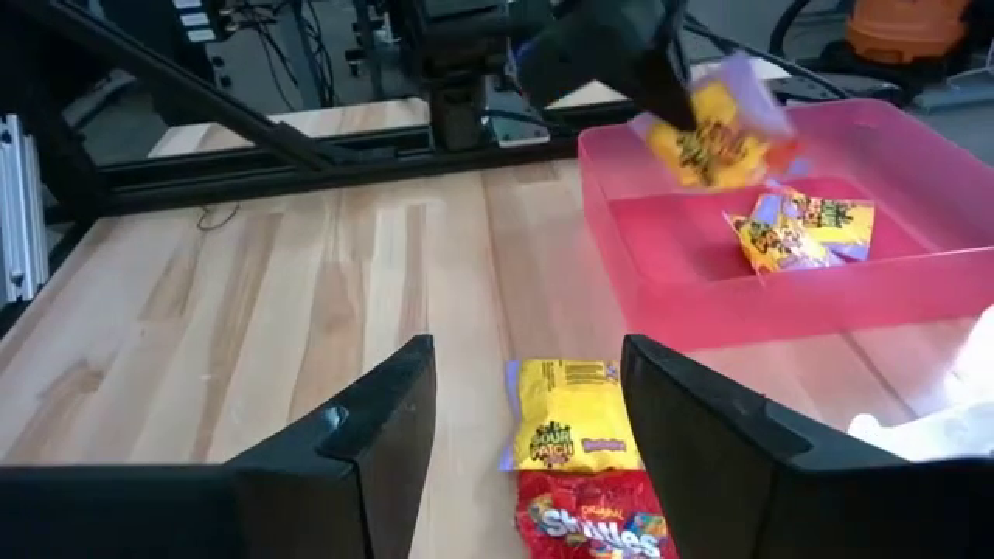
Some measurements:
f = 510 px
(1) Zoomed in at the top of this image and scrolling down, which of the red square packet at (594, 517) or the flat yellow packet at (567, 415) comes into view first?
Solution: the flat yellow packet
(2) Measuring distance in pixels from the image's bottom edge, which of the red square packet at (594, 517) or the flat yellow packet at (567, 415) is closer?
Solution: the red square packet
